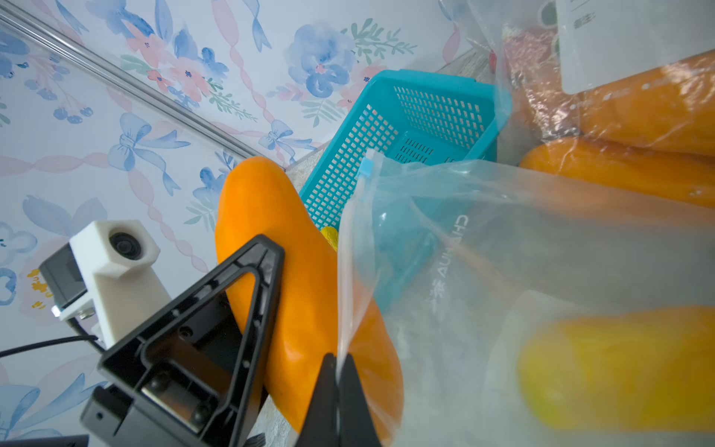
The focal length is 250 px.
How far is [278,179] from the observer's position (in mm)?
132

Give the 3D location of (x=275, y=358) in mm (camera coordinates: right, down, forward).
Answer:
(-29, 54, 108)

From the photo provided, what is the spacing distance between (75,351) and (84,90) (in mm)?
543

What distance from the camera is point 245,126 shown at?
715 mm

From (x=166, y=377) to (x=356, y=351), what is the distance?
80 mm

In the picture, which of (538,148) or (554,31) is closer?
(554,31)

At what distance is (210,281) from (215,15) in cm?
55.8

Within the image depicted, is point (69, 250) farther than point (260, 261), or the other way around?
point (69, 250)

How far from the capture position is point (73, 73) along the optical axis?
57.3 cm

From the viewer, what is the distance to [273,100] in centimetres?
62.2

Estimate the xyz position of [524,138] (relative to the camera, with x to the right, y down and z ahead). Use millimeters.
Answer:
(176, -77, 242)

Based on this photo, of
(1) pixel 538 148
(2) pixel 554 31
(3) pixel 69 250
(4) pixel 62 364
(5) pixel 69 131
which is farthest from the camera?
(5) pixel 69 131

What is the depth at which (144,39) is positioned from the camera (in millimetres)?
535

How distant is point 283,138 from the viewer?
73.7 centimetres

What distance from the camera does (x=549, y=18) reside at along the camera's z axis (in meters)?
0.19

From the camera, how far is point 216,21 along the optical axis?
0.48 metres

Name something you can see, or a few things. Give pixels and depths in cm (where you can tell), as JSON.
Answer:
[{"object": "yellow fruit", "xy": [619, 379]}, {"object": "clear zip-top bag", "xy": [483, 251]}, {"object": "orange mango", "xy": [271, 232], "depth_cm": 11.7}, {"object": "teal mesh basket", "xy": [429, 116]}]

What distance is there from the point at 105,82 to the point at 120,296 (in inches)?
29.17
